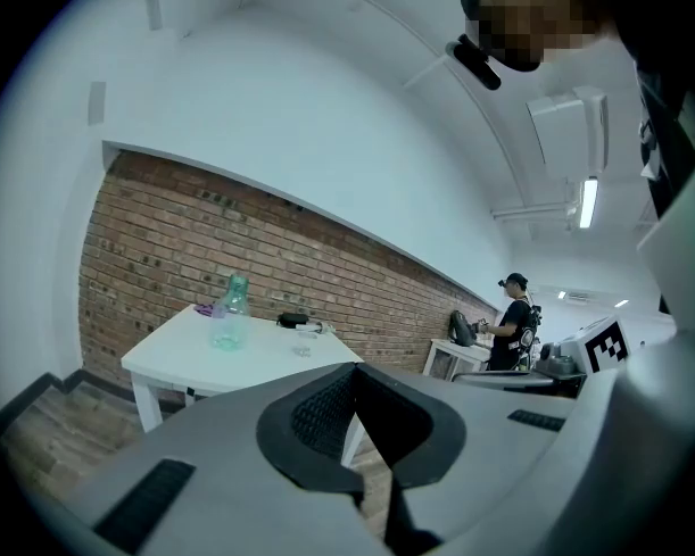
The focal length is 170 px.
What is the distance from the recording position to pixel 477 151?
157.3 cm

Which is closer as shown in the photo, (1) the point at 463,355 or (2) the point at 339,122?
(2) the point at 339,122

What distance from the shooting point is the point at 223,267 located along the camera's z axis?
785 mm

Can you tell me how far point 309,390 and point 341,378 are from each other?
2.5cm

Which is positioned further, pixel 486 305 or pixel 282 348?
pixel 486 305

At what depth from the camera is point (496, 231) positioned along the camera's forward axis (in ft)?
7.532

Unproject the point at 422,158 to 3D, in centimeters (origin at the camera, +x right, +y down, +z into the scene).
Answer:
(64.7, -105.0, 125.0)

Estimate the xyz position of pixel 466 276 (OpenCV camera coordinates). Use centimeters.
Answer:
(139.6, -1.8, 175.6)

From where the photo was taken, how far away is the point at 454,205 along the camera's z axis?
1530mm

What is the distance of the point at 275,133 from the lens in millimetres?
709

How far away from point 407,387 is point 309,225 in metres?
1.027

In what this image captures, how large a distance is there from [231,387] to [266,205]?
87.1 cm

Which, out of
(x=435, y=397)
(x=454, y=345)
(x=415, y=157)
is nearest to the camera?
(x=435, y=397)

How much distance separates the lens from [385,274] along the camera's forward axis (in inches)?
51.36

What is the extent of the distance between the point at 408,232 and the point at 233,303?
116.5 cm

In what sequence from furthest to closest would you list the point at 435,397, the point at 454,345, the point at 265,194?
the point at 454,345 → the point at 265,194 → the point at 435,397

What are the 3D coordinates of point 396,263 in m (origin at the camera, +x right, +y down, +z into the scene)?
(0.396, -0.121, 1.353)

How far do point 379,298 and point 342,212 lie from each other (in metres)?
0.697

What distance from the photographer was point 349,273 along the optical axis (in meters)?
1.152

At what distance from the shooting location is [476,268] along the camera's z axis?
6.199 ft

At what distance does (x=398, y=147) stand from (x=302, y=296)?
130.4 centimetres

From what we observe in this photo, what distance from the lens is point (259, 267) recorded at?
2.881ft

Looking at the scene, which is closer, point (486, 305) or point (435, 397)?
point (435, 397)
